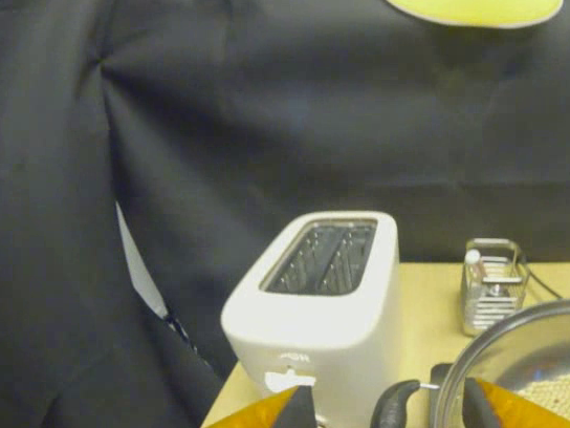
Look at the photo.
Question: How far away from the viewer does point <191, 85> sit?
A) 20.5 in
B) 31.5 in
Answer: A

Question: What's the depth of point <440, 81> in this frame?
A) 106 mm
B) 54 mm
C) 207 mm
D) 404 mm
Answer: D

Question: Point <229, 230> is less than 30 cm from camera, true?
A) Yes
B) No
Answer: B

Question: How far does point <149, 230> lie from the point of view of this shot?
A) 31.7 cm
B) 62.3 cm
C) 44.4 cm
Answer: B

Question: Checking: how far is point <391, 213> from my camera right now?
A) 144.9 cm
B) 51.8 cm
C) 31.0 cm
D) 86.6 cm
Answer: B

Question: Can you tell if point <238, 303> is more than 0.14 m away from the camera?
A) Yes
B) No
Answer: A

